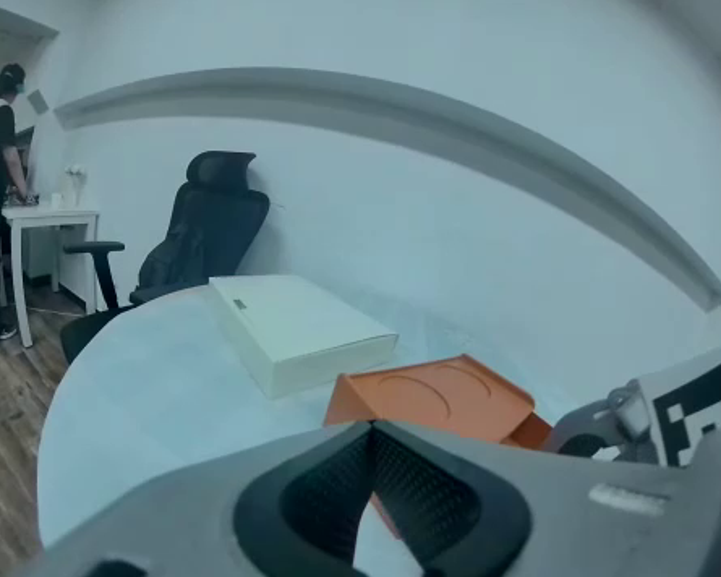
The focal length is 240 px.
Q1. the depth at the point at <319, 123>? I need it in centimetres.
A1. 87.8 cm

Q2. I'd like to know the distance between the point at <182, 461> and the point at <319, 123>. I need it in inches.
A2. 42.7 in

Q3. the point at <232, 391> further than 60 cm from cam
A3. no

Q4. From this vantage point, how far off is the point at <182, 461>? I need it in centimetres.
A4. 15.6 cm

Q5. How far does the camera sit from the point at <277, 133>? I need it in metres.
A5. 0.899 m

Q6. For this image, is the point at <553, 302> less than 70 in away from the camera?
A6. yes

